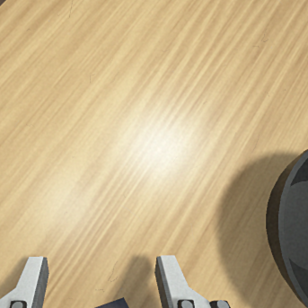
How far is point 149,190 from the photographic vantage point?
0.531ft

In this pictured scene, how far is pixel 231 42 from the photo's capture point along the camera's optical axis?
0.197 meters

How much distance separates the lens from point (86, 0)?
163 mm

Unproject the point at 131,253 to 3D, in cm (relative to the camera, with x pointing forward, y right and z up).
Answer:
(15.3, -1.4, -5.9)

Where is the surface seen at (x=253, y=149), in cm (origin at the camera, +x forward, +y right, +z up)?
(19.1, 6.5, 0.3)

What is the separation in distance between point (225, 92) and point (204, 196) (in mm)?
73

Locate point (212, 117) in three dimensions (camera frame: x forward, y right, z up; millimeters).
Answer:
(184, 38, 25)

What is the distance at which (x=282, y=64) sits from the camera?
209 mm

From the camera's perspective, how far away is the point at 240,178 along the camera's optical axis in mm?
184

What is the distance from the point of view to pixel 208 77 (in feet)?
0.613

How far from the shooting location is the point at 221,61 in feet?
0.629

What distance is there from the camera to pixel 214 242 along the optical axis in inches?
6.78

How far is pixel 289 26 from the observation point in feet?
0.709
